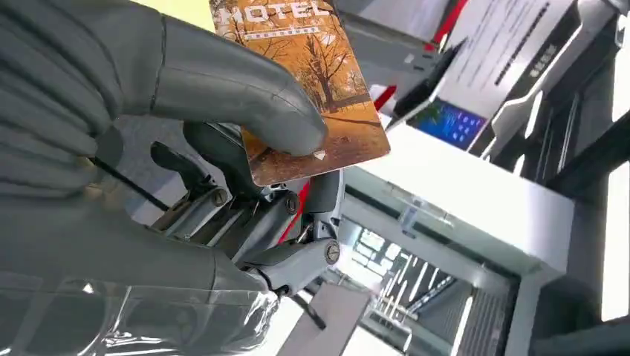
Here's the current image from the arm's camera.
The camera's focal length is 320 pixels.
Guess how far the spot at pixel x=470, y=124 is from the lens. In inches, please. About 317.1 in
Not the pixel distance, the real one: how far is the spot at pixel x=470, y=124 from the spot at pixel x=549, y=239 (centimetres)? About 559.0 cm
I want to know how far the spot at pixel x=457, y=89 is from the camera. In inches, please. About 310.3 in
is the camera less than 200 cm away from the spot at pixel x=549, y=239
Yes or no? No
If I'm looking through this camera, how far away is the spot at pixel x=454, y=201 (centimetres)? About 325.9 cm
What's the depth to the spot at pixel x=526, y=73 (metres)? About 6.695 m
